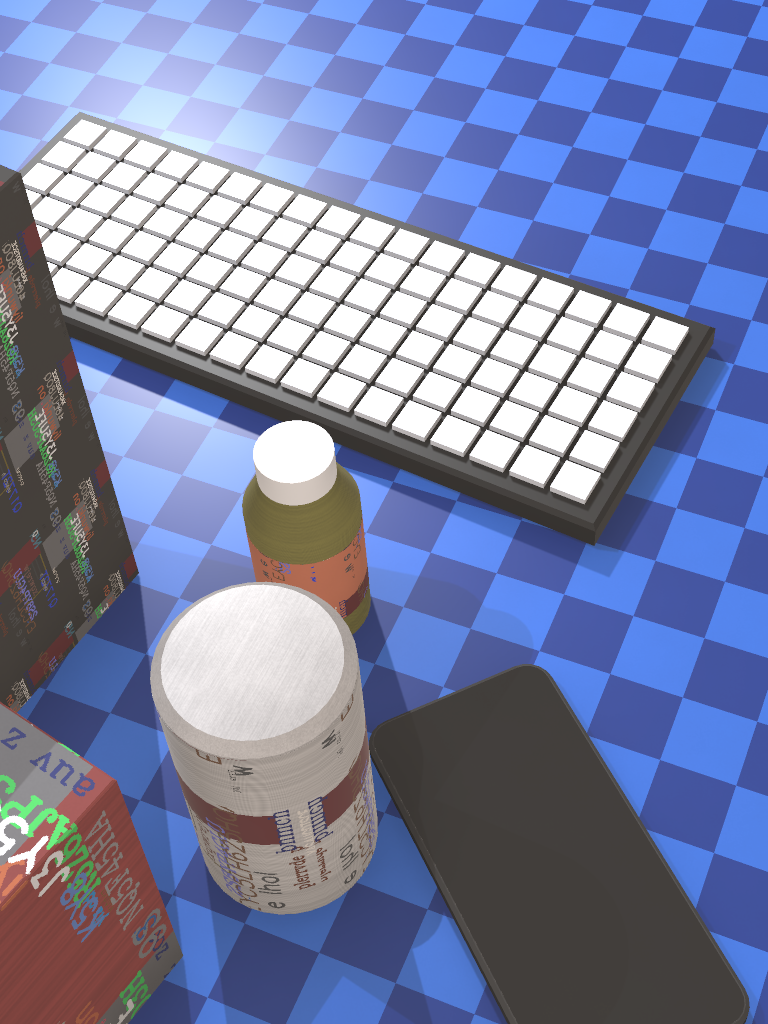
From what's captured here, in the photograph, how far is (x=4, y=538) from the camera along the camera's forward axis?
0.59m

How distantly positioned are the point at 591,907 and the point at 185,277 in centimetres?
36.2

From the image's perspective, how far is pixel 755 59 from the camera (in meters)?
0.87

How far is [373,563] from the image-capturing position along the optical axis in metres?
0.68

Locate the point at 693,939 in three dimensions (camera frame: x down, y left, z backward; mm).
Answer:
(149, -108, -564)

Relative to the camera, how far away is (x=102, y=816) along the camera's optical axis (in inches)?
18.82

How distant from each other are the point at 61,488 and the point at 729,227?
0.37 m

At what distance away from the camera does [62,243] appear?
787 mm

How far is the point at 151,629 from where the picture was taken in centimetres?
66.6

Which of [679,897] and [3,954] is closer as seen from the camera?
[3,954]

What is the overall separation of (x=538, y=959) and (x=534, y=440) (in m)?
0.23

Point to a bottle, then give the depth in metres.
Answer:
[307,519], 0.598 metres

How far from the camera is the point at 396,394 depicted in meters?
0.72

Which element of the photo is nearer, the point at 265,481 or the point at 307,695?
the point at 307,695

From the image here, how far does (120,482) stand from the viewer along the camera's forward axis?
0.71 metres

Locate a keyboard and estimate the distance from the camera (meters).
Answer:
[360, 324], 0.743 meters

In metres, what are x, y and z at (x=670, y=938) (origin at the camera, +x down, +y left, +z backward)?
(0.149, -0.100, -0.565)

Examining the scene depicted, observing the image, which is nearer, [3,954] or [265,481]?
[3,954]

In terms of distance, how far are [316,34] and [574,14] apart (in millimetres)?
145
